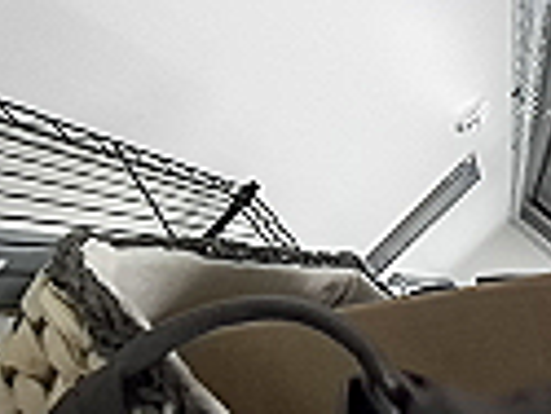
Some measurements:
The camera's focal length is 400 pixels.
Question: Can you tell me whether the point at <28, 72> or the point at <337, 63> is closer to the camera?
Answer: point at <28, 72>

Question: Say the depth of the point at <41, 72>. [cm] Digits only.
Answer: 49.3

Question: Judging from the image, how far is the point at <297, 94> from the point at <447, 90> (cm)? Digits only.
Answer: 58.8

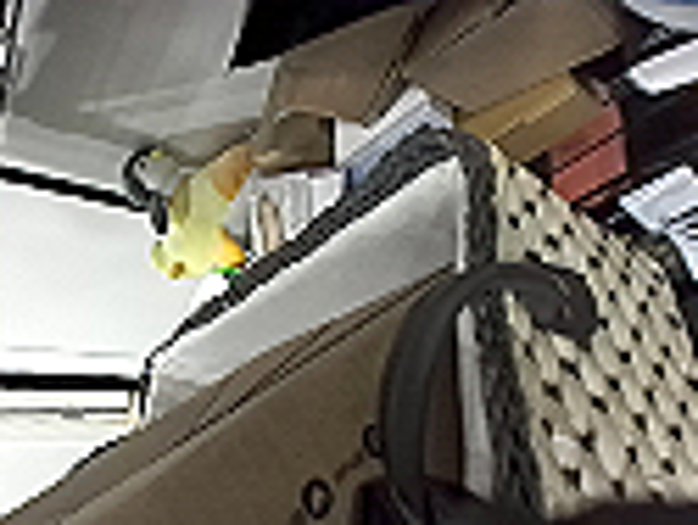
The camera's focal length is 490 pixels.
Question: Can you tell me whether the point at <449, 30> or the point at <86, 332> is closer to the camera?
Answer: point at <449, 30>

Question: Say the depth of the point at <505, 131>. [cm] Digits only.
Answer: 42.9

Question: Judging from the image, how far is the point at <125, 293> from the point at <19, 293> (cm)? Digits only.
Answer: 25.4

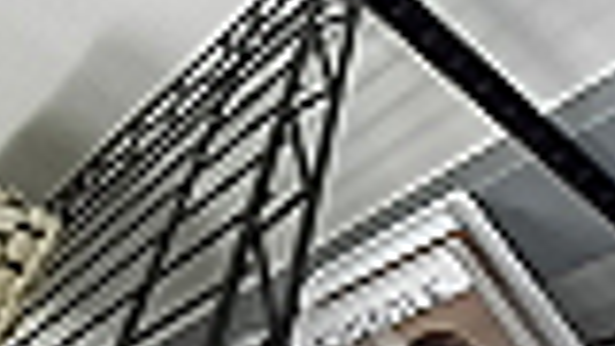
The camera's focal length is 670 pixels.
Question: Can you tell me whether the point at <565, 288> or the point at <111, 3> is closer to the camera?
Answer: point at <111, 3>

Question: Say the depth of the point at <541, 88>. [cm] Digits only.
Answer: 48.0

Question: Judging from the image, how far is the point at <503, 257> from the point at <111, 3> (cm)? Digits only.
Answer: 34.5

